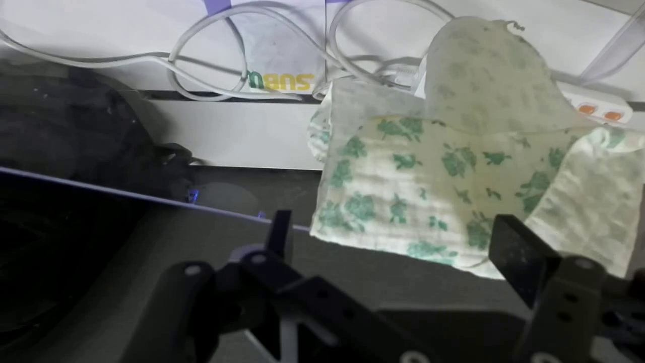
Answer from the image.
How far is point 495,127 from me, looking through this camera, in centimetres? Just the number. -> 21.3
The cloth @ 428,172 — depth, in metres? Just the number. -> 0.174
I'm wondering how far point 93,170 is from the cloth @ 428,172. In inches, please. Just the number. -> 23.4
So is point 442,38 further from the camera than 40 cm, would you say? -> no
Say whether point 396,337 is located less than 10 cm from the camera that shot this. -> yes
